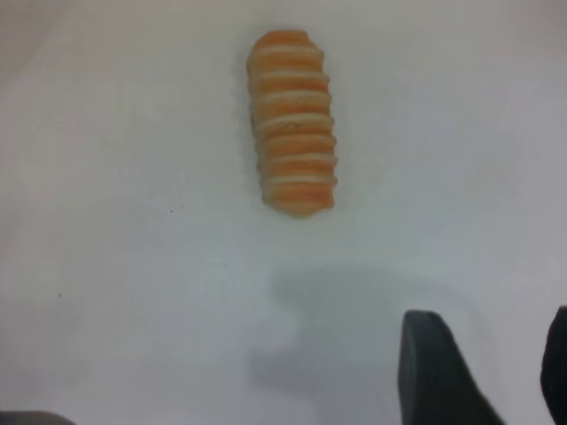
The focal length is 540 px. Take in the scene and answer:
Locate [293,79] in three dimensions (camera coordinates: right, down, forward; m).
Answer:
(0.011, -0.102, 0.401)

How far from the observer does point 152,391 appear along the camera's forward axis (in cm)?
40.4

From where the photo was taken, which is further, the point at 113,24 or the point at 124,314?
the point at 113,24

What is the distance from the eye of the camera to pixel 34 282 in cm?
40.8

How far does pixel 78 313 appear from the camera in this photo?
0.407 m

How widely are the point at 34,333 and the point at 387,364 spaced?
0.267m

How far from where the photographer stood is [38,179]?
418 mm

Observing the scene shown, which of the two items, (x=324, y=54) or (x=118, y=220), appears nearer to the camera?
(x=118, y=220)

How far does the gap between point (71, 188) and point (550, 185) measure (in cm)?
38.5

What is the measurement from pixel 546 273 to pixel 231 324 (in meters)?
0.255

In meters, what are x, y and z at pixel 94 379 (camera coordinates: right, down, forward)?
(-0.136, 0.121, 0.402)

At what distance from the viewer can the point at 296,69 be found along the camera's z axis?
404 mm

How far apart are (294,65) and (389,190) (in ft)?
0.412

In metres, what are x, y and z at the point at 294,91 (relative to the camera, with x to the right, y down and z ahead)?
(0.012, -0.092, 0.398)

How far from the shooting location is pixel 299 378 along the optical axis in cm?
41.3

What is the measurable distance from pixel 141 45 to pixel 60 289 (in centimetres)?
20.2

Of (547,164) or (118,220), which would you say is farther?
(547,164)

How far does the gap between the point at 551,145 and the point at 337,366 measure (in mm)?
255

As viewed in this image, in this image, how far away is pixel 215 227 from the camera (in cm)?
42.3

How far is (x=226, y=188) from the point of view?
42.8 centimetres

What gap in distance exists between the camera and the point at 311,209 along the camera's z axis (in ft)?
1.303
